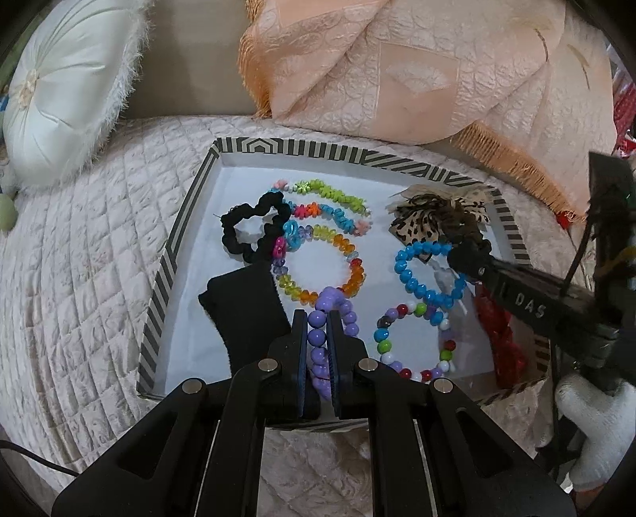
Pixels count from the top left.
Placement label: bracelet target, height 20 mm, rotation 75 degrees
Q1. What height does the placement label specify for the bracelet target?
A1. The label specifies a height of 20 mm.

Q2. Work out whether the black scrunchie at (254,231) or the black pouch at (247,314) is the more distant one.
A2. black scrunchie

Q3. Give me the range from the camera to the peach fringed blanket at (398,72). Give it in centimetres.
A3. 23.5

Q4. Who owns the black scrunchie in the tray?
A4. The photo cannot show its owner.

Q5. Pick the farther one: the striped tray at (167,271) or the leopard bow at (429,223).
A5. leopard bow

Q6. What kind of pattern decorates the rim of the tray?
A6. Dark and light diagonal stripes

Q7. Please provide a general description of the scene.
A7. A shallow tray holding colourful beaded bracelets and several fabric accessories rests on a pale quilted surface. Cushions and fringed fabric lie behind it, while black gripper jaws extend into the view from below. A gloved hand is partly visible at the right.

